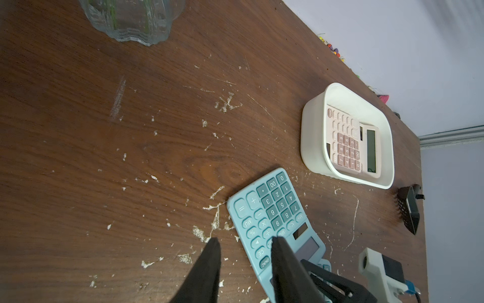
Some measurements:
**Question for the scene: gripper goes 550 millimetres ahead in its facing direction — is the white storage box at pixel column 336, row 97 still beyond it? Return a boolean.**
false

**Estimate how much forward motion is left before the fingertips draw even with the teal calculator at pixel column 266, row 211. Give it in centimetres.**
12.4

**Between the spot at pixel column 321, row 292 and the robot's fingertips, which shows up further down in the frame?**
the spot at pixel column 321, row 292

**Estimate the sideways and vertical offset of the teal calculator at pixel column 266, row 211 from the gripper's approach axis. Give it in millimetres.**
34 to the right / 104 down

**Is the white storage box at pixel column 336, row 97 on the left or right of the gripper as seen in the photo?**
right

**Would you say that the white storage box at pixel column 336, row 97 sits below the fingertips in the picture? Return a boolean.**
false

